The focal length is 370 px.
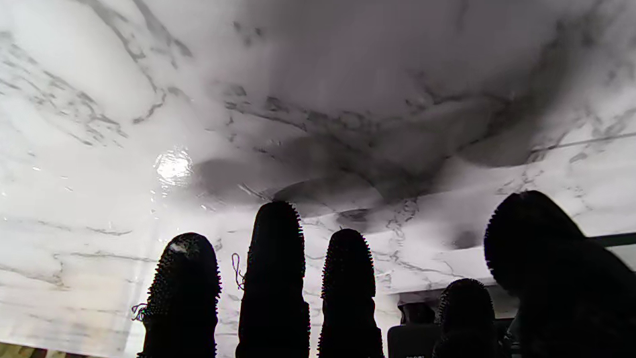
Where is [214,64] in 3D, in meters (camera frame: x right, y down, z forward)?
(-0.024, -0.026, 0.090)

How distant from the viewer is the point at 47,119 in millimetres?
110

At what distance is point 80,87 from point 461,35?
9.3 cm

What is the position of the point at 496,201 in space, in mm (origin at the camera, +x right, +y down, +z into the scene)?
(69, 9, 135)

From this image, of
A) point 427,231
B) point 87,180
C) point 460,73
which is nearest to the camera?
point 460,73

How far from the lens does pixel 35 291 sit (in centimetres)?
25.3

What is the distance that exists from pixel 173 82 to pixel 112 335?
0.381 m

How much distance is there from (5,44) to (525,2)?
0.368 ft

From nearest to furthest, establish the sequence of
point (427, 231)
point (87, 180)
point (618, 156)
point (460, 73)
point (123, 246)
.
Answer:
point (460, 73) < point (618, 156) < point (87, 180) < point (427, 231) < point (123, 246)

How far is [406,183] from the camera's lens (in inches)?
5.05

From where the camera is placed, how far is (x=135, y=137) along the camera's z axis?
114 mm

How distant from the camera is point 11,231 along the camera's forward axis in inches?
6.89

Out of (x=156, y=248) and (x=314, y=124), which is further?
(x=156, y=248)

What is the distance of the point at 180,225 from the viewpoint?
16.3 cm

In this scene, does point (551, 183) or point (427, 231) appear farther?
point (427, 231)

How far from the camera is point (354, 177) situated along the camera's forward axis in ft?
0.415

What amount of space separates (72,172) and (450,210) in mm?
138

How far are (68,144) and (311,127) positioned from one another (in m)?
0.075

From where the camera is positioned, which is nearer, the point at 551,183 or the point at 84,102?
the point at 84,102

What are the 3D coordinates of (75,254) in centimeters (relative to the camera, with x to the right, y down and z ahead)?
(-12.5, 4.0, 19.7)

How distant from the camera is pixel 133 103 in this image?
10.3 cm

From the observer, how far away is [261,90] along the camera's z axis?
96 mm
